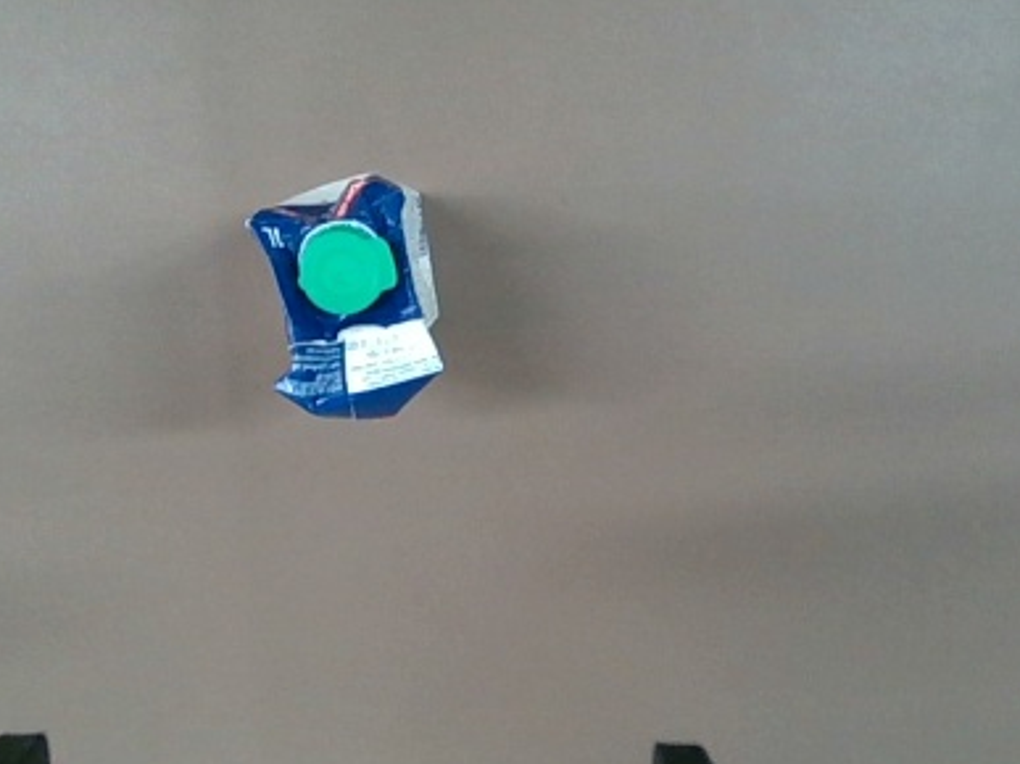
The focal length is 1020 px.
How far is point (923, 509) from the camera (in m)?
0.586
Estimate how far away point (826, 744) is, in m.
0.614
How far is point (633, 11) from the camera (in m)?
0.532
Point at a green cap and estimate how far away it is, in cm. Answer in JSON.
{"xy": [349, 267], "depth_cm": 36.5}
